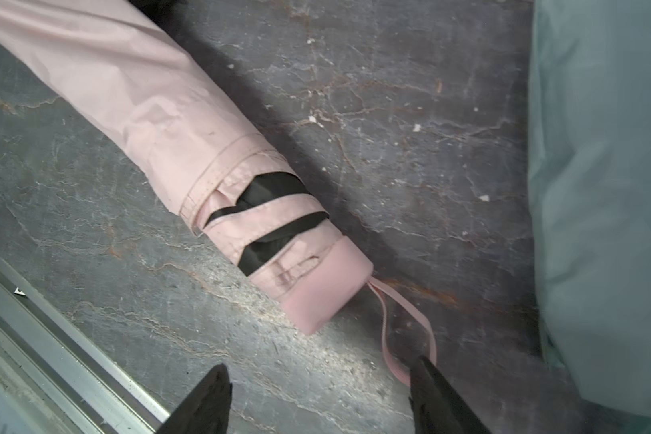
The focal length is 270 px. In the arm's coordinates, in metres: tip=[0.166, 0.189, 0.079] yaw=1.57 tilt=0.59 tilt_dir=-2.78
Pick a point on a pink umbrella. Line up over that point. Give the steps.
Pink umbrella: pixel (94, 49)
Spot straight below the gripper: (343, 331)
Gap right in the image ≈ -0.132 m
Gap up in the image ≈ 0.148 m
Image right, in the arm's axes = (cos(yaw), sin(yaw)) = (cos(1.57), sin(1.57)) = (0.001, 1.000)
Image up, in the arm's axes = (-sin(yaw), cos(yaw)) = (-1.000, 0.001)
Move = gap right × image right + gap up × image up = -0.132 × (0.001, 1.000) + 0.148 × (-1.000, 0.001) = (-0.148, -0.132) m
New position = tip + move = (0.166, 0.189) + (-0.148, -0.132) = (0.018, 0.057) m
Length of the move = √((-0.148)² + (-0.132)²) = 0.198 m
Lined up already (within 0.02 m)? 0.198 ≥ 0.02, so no
